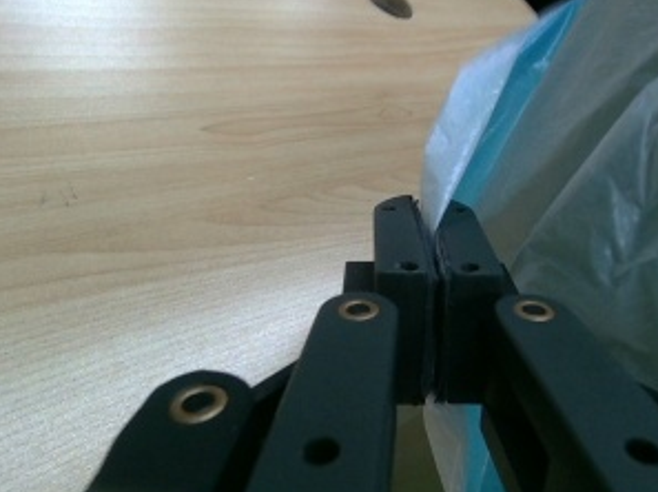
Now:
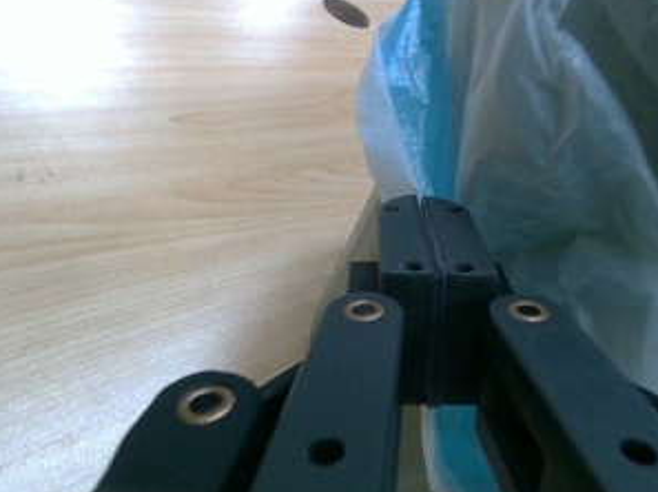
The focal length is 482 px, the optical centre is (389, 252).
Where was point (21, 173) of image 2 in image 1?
[43, 196]
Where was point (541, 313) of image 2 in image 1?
on the gripper
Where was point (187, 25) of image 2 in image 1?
[220, 18]
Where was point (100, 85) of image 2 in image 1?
[128, 90]
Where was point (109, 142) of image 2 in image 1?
[137, 158]
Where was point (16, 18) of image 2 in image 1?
[41, 14]
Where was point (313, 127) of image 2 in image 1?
[351, 136]
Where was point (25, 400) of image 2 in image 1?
[45, 462]
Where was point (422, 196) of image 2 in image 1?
hidden
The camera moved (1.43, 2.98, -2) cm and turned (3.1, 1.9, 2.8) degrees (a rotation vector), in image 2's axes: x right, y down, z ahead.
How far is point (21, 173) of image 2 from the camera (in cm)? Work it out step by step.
Match in image 1: (43, 196)
Lens distortion: small
Corrected for the turn = (43, 196) rotated by (-3.1, -1.9, -2.8) degrees = (18, 239)
Disparity in y = 239 - 173 = 66 px
Pixels from centre = 239 - 252 = -13 px
Depth = (focal length * move down - pixels from centre * move ahead) / disparity = (482 * 2.98 - (-13) * (-2)) / 66 = (1436.36 - 26) / 66 = 1410.36 / 66 = 21.4 cm
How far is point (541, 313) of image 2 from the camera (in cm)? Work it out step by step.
Match in image 1: it moves with the camera, so can't triangulate
Depth by eye ~ 7.7 cm
